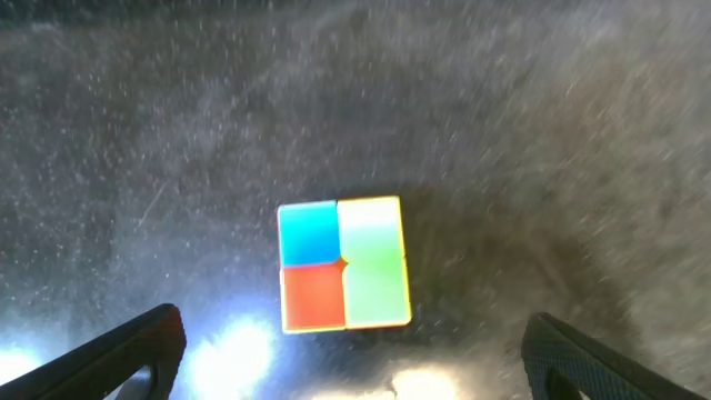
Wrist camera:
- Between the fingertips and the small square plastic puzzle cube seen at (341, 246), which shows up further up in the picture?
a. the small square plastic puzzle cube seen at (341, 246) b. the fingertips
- a.
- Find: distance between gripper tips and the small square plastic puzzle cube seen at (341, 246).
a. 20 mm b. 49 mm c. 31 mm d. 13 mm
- b.
